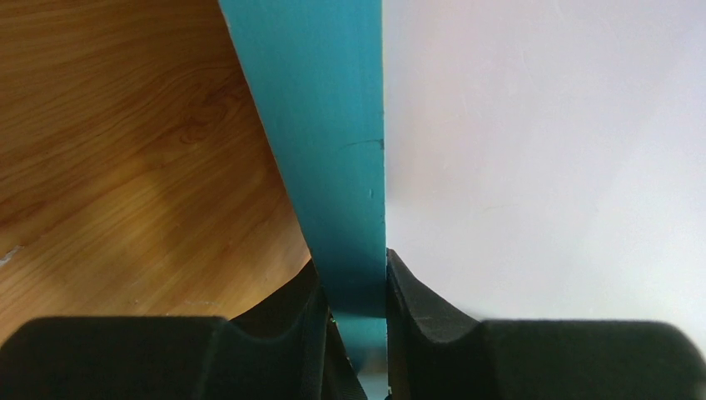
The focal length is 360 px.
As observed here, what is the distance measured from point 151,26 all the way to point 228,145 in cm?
9.1

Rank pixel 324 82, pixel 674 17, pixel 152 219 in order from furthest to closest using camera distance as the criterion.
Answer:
pixel 674 17, pixel 152 219, pixel 324 82

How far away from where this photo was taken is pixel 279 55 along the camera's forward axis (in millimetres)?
56

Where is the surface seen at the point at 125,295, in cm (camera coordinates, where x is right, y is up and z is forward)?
(-13.0, -5.1, 19.7)

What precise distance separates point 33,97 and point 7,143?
0.79 inches

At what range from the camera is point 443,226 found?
774mm

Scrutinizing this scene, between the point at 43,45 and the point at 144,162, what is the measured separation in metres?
0.067

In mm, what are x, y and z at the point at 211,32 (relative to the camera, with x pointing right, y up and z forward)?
(-91, 104, 218)

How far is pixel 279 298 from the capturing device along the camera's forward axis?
3.48 inches

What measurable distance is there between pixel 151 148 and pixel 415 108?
52.0cm

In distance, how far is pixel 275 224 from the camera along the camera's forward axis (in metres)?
0.351

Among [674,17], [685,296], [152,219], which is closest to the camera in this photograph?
[152,219]

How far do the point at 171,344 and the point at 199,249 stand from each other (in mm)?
237

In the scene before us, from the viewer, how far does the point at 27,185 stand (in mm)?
141

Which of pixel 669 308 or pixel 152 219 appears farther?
pixel 669 308

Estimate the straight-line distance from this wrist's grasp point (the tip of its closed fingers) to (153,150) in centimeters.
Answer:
13.1

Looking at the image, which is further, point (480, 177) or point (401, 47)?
point (480, 177)

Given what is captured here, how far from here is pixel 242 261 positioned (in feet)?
1.003

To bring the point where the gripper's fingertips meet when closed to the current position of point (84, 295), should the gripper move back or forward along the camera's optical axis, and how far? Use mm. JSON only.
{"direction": "forward", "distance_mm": 25}

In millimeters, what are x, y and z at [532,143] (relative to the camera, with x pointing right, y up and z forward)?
(298, 103, 615)

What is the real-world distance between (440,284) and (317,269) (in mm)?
812

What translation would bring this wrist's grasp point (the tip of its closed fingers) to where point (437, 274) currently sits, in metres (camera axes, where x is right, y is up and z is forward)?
(0.187, -0.150, 0.707)

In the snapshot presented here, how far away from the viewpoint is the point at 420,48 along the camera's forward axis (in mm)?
587

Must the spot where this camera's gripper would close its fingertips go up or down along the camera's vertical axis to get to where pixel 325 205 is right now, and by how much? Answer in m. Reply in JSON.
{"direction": "up", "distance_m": 0.018}

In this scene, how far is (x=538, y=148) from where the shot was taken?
2.024 ft

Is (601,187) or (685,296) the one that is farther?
(685,296)

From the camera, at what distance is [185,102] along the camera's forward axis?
21.0 cm
